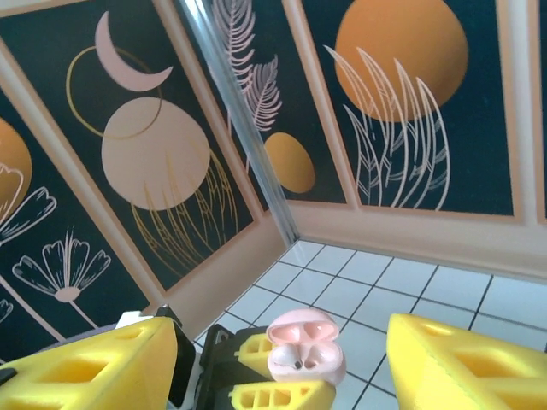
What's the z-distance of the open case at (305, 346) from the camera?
21 centimeters
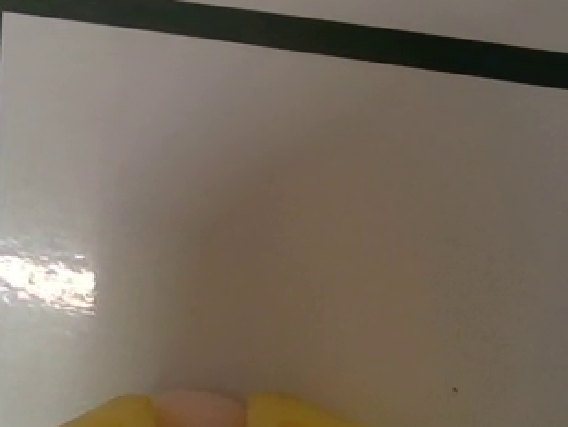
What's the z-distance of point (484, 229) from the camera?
9 centimeters
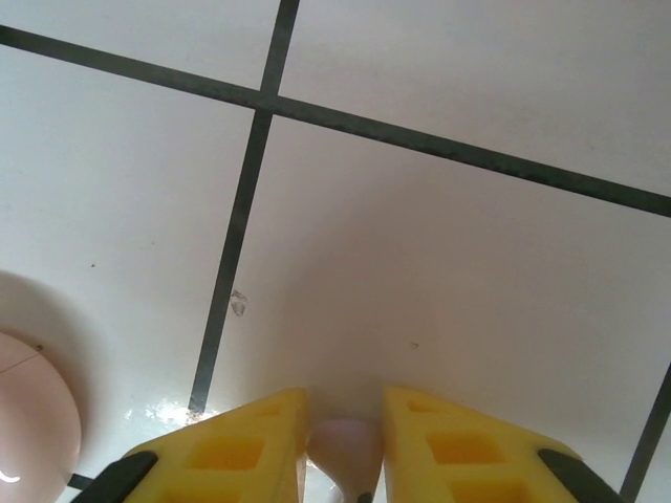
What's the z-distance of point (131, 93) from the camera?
9 centimeters
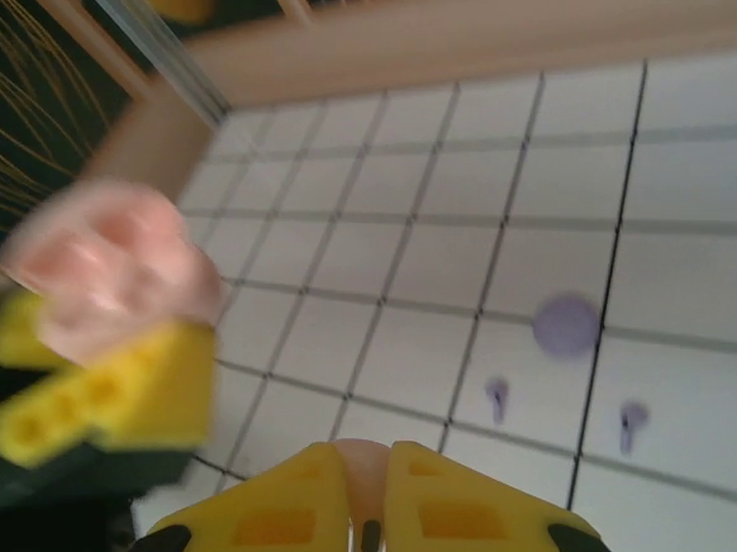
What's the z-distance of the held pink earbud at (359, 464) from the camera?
10 centimeters
